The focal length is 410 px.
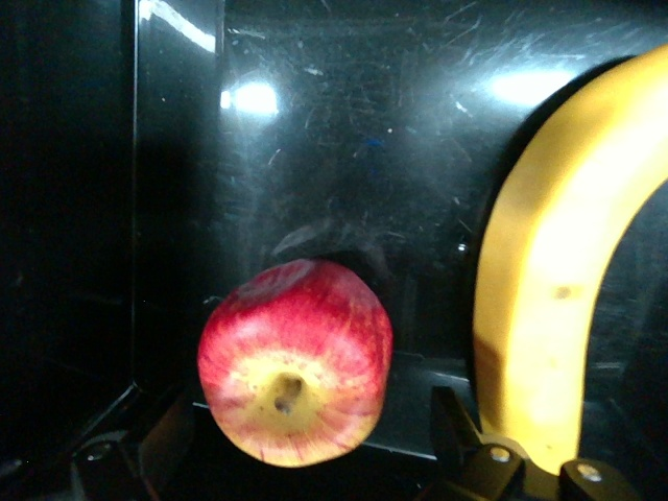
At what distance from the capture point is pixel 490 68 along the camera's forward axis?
153mm

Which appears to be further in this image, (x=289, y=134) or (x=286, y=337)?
(x=289, y=134)

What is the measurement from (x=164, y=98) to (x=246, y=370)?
120 millimetres

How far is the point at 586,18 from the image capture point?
0.144 m

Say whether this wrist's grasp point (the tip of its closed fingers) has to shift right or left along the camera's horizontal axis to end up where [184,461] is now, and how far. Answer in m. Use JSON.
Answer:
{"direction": "left", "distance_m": 0.061}

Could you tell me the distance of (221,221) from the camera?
0.185 metres

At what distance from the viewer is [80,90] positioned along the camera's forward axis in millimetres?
145

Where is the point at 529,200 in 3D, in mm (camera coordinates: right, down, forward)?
(64, -18, 135)

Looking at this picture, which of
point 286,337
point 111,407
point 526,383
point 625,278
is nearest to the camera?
point 286,337

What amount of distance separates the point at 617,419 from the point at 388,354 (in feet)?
0.415

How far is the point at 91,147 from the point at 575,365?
7.77 inches

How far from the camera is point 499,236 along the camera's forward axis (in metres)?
0.150

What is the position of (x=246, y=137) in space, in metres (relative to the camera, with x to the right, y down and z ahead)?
(-0.039, -0.050, 0.172)

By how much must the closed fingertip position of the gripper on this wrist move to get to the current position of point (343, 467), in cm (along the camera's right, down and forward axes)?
(1.4, 4.2, 3.4)

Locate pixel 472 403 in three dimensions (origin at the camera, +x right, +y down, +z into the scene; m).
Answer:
(0.065, 0.072, 0.195)

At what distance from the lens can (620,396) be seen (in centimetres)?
18.4

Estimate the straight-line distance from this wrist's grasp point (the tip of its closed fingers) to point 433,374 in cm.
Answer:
6.4

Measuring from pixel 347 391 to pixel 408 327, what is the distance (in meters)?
0.070

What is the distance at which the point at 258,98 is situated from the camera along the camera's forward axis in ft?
0.547

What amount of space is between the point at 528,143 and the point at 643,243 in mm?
64

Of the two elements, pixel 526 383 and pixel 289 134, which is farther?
pixel 289 134

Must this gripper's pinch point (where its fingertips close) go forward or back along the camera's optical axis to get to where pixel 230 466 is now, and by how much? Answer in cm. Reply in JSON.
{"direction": "forward", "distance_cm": 2.4}

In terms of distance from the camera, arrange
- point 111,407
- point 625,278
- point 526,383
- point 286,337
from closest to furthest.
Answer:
point 286,337 → point 526,383 → point 625,278 → point 111,407

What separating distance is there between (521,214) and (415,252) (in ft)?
0.166

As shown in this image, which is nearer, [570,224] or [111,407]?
[570,224]

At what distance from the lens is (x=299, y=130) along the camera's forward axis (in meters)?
0.169

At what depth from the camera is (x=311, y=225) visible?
180 mm
